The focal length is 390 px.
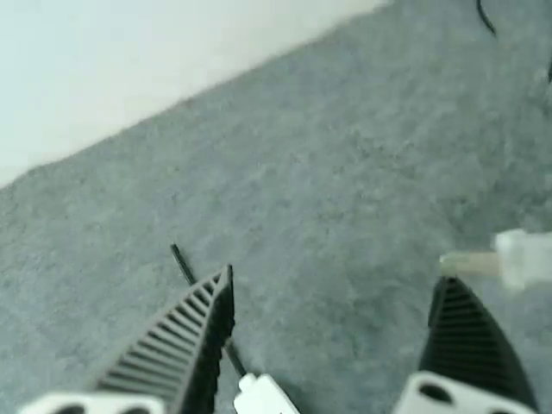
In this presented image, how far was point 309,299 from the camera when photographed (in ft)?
0.93

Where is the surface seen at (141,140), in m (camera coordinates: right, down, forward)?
(-0.145, -0.074, 0.427)

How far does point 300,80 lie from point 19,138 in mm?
304

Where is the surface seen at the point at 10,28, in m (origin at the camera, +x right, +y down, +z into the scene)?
(-0.236, -0.160, 0.345)

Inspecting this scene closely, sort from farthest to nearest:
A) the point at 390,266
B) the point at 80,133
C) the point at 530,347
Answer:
1. the point at 80,133
2. the point at 390,266
3. the point at 530,347

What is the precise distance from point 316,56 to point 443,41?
0.14m

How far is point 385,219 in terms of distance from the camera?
307mm

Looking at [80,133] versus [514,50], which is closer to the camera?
[514,50]

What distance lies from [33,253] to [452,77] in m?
0.43

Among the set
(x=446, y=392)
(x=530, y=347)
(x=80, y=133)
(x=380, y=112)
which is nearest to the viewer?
(x=446, y=392)

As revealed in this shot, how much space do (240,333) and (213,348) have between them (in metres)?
0.19

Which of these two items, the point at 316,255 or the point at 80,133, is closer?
the point at 316,255

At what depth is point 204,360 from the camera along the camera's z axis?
90mm

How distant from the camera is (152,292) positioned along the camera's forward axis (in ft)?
1.03

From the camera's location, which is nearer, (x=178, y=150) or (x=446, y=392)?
(x=446, y=392)

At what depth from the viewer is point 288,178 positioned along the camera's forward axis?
1.156 ft

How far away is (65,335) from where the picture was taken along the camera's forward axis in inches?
12.13

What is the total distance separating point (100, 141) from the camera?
0.44 meters

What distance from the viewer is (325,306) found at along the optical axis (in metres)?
0.28

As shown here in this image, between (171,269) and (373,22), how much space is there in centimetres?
36.6

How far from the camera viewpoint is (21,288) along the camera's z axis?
1.129 ft

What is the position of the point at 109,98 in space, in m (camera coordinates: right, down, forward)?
(-0.180, -0.118, 0.425)

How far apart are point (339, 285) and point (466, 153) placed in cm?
15.7
